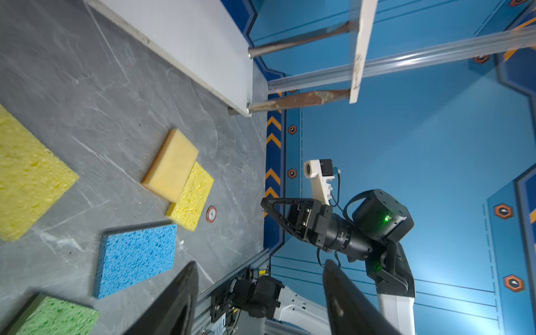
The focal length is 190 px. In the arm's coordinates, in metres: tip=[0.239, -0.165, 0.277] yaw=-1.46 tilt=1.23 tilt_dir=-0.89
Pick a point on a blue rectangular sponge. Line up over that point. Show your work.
Blue rectangular sponge: pixel (136, 255)
Where the gripper would land: (19, 225)
Gap right in the picture ≈ 0.116 m
Gap up in the picture ≈ -0.066 m
Picture right, in the arm's axes = (cos(yaw), sin(yaw)) = (cos(-1.46), sin(-1.46)) = (0.111, -0.994)
Picture up, in the arm's axes = (-sin(yaw), cos(yaw)) = (0.994, 0.111)
Move = gap right × picture right + gap up × picture up = 0.116 × (0.111, -0.994) + (-0.066) × (0.994, 0.111) = (-0.053, -0.123) m
New position = tip + move = (0.239, -0.165) + (-0.053, -0.123) = (0.186, -0.288) m
Distance to move = √((-0.053)² + (-0.123)²) = 0.134 m
Already lined up (within 0.02 m)? 0.134 ≥ 0.02, so no
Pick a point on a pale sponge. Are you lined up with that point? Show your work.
Pale sponge: pixel (166, 177)
Where the gripper would land: (19, 225)
Gap right in the picture ≈ 0.159 m
Gap up in the picture ≈ 0.046 m
Picture right, in the arm's axes = (cos(yaw), sin(yaw)) = (cos(-1.46), sin(-1.46)) = (0.111, -0.994)
Picture up, in the arm's axes = (-sin(yaw), cos(yaw)) = (0.994, 0.111)
Move = gap right × picture right + gap up × picture up = 0.159 × (0.111, -0.994) + 0.046 × (0.994, 0.111) = (0.063, -0.153) m
New position = tip + move = (0.239, -0.165) + (0.063, -0.153) = (0.302, -0.318) m
Distance to move = √(0.063² + (-0.153)²) = 0.165 m
Lined up (within 0.02 m)? 0.165 ≥ 0.02, so no
